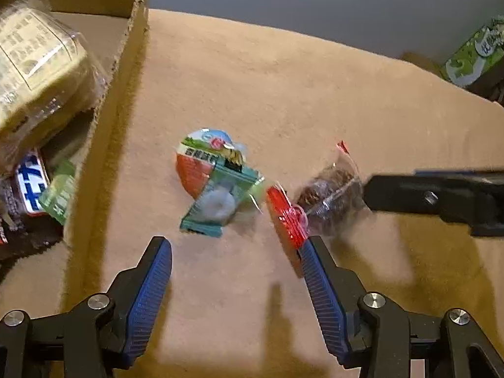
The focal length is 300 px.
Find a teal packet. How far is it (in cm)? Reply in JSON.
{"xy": [228, 185], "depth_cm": 16.8}
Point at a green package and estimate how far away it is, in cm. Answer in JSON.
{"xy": [473, 50], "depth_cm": 63.9}
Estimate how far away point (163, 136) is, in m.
0.192
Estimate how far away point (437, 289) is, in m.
0.204
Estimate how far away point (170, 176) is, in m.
0.183
